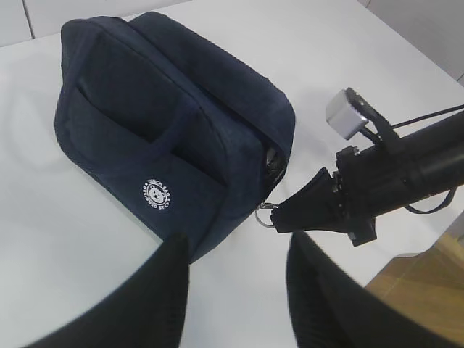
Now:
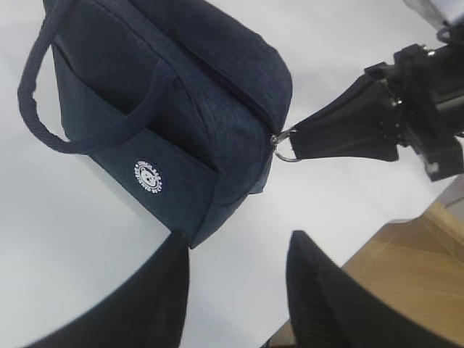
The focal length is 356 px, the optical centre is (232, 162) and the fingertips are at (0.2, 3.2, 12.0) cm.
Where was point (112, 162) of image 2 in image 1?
[118, 180]
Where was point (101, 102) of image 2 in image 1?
[117, 128]
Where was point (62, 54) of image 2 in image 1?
[78, 85]
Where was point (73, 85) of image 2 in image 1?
[88, 113]
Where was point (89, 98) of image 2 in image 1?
[105, 125]
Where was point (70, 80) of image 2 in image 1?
[84, 108]
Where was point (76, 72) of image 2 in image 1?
[92, 102]
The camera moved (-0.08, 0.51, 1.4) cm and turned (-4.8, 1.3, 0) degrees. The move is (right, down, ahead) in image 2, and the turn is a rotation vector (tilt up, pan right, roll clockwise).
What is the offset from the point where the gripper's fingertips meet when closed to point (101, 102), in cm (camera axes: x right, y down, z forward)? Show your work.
Same point in image 1: (117, 128)
Lens distortion: small
Without the rotation = (117, 128) rotated by (4.8, -1.3, 0) degrees = (107, 97)
Disparity in x = 107 - 101 = 6 px, too small to triangulate
Depth: about 30.4 cm
Right of the camera: about -11.1 cm
Down from the camera: about -5.0 cm
Offset = (right, down, depth) - fingertips = (-11.1, -5.0, 30.4) - (0.2, 3.2, 12.0) = (-11.3, -8.2, 18.4) cm
Between the fingers? no
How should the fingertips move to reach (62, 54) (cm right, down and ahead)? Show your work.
Same point in image 1: (78, 85)
Lens distortion: small
Without the rotation = (78, 85) rotated by (4.8, -1.3, 0) degrees = (65, 52)
Disparity in x = 65 - 62 = 3 px, too small to triangulate
Depth: about 30.6 cm
Right of the camera: about -14.4 cm
Down from the camera: about -9.2 cm
Offset = (right, down, depth) - fingertips = (-14.4, -9.2, 30.6) - (0.2, 3.2, 12.0) = (-14.6, -12.4, 18.6) cm
Between the fingers? no
